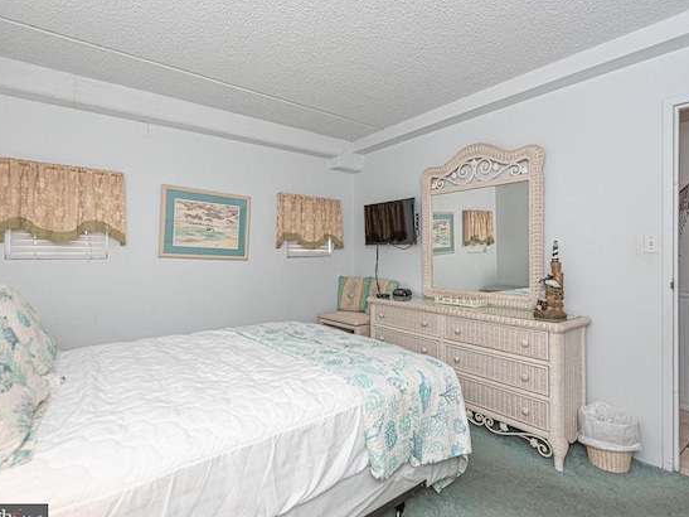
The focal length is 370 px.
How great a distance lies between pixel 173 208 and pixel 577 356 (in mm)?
3369

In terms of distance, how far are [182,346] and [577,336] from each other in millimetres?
2518

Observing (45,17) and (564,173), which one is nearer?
(45,17)

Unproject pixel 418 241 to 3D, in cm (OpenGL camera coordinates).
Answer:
(76, 17, -375)

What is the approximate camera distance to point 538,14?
6.56 ft

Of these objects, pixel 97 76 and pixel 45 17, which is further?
pixel 97 76

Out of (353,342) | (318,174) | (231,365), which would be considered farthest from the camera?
(318,174)

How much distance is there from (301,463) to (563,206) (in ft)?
7.81

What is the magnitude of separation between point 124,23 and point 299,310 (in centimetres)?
281

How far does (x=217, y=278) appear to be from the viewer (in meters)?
3.59

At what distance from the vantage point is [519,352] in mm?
2356

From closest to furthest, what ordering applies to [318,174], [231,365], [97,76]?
1. [231,365]
2. [97,76]
3. [318,174]

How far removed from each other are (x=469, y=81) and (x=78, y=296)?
11.2 ft

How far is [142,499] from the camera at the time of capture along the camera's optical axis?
1079mm

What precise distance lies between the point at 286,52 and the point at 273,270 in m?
2.13

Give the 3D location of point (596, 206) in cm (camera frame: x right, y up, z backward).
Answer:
(169, 35, -242)

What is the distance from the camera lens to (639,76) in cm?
224

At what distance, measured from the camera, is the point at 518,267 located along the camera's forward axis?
280 centimetres

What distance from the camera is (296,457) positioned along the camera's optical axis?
1369mm

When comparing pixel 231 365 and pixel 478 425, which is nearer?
pixel 231 365

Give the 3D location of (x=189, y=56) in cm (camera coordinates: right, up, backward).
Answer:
(-100, 132, -251)

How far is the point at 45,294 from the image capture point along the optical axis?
2869 millimetres

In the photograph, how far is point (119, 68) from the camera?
2708 millimetres
